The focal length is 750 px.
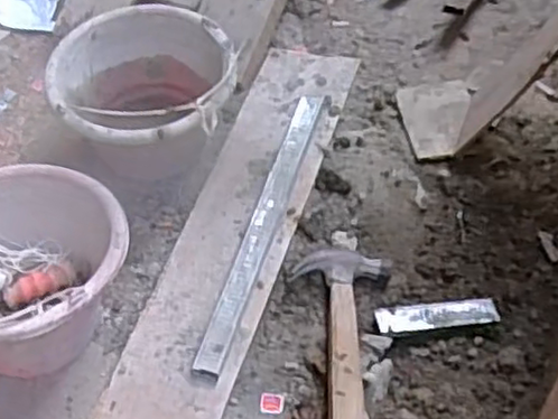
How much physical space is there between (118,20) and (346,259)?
456 millimetres

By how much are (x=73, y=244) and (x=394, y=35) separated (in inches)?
26.25

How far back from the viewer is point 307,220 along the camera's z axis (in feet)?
3.13

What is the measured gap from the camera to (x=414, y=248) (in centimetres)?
95.6

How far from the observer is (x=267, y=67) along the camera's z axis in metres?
1.11

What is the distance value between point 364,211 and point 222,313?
0.767ft

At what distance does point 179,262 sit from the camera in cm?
92.3

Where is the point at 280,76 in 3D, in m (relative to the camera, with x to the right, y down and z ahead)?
(0.000, -0.191, 1.094)

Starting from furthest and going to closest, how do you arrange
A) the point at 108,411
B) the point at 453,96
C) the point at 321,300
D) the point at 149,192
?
1. the point at 453,96
2. the point at 149,192
3. the point at 321,300
4. the point at 108,411

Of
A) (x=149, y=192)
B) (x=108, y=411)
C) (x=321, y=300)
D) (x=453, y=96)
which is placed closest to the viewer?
(x=108, y=411)

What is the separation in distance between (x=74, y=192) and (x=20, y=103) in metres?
0.32

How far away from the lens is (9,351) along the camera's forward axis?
32.64 inches

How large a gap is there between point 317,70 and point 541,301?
0.43 metres

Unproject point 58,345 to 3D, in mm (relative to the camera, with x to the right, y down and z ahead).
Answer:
(-256, 159, 851)

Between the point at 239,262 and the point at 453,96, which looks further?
the point at 453,96

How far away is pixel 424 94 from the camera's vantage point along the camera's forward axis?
1132 millimetres

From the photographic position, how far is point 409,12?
52.96 inches

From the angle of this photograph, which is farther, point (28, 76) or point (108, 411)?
point (28, 76)

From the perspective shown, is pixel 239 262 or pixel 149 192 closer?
pixel 239 262

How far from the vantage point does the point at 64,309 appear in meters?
0.73

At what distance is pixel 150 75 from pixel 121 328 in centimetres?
39.2

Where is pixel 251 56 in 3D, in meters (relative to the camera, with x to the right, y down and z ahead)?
(-0.044, -0.233, 1.152)

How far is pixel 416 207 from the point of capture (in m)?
0.98
